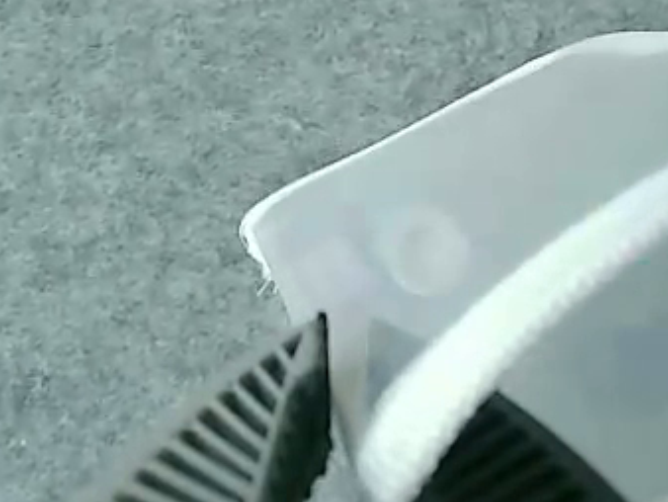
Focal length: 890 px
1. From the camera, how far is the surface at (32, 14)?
The camera is separated from the surface at (32, 14) by 34.0 centimeters.
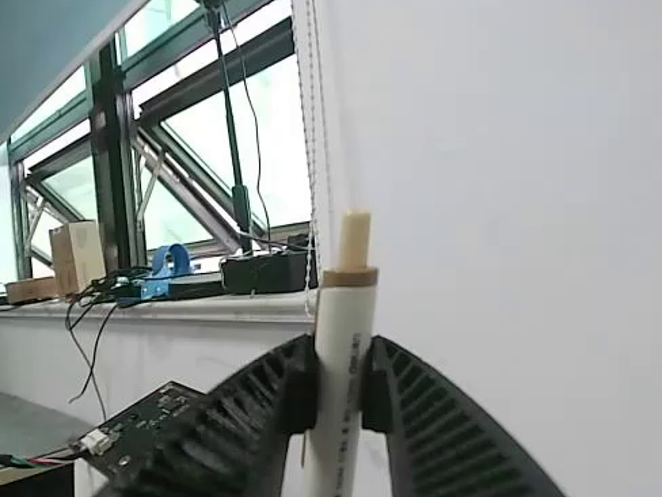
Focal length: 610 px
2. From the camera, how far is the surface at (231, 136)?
The camera is separated from the surface at (231, 136) by 124.8 centimeters.
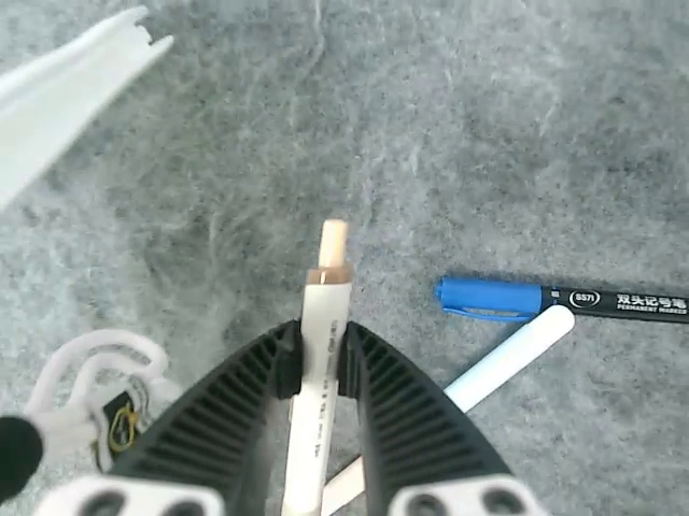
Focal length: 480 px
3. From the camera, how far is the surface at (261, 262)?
The camera is separated from the surface at (261, 262) by 22.1 centimeters.
